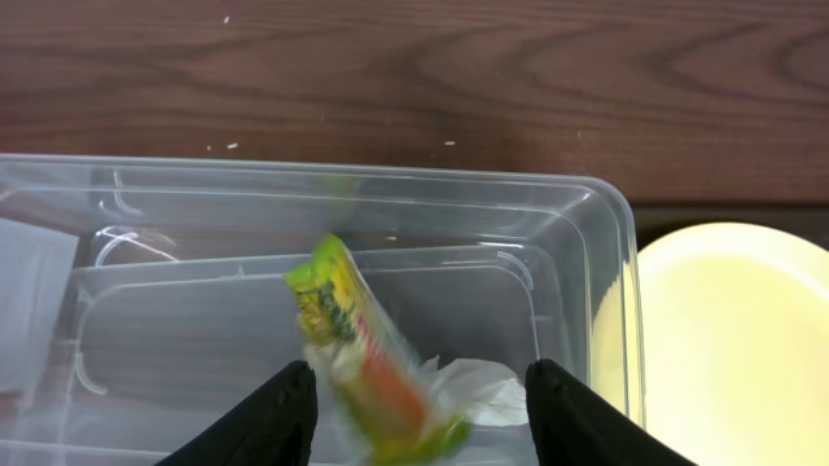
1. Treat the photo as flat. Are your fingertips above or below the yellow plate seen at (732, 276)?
The fingertips appear below the yellow plate seen at (732, 276) in the photo.
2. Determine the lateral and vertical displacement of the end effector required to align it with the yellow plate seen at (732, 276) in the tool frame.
Go 19.9 centimetres to the right and 6.8 centimetres down.
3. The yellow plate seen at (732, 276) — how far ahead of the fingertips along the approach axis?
About 15.5 centimetres, forward only.
